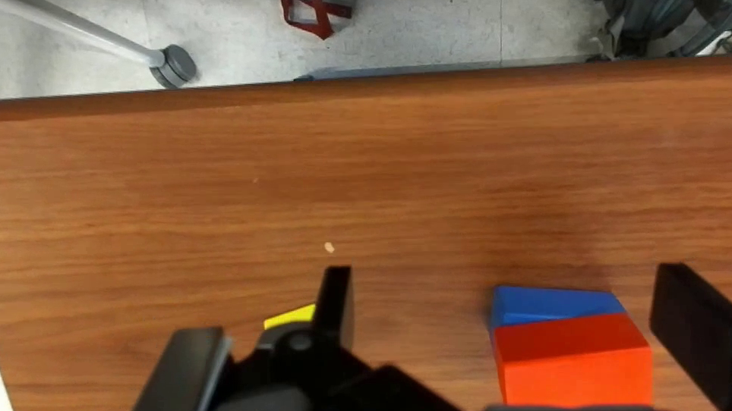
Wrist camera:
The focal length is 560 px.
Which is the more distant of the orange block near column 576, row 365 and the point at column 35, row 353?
point at column 35, row 353
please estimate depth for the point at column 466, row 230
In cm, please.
27.4
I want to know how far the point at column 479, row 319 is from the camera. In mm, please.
286
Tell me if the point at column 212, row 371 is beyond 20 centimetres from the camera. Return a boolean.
False
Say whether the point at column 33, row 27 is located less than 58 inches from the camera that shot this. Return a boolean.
True
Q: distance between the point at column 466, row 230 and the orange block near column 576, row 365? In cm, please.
8.3
